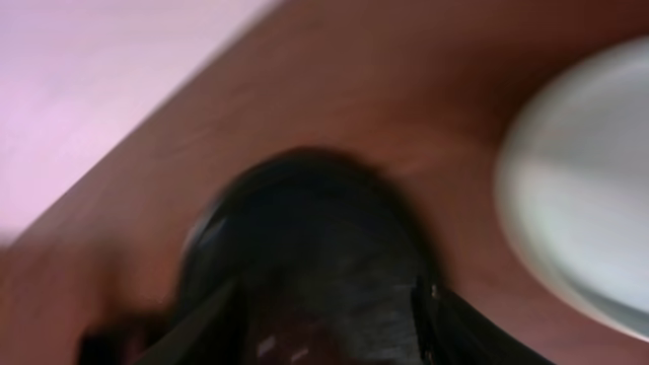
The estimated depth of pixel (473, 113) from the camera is 303 millimetres.
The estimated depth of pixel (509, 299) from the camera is 251 millimetres.
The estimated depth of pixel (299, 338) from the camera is 333 millimetres.
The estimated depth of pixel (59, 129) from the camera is 582 millimetres.
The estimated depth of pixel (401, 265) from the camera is 295 millimetres.
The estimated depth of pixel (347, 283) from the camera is 317 millimetres.
